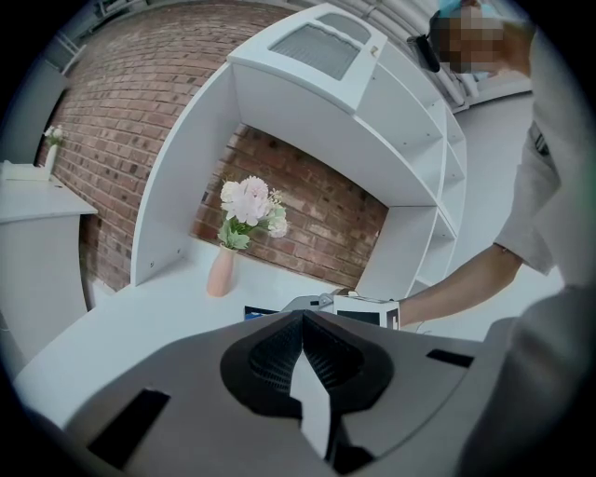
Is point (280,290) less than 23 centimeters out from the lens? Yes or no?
no

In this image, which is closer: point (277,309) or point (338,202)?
point (277,309)

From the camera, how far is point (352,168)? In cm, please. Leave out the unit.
43.5

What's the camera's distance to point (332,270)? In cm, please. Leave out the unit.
65.6

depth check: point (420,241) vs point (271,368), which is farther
point (420,241)

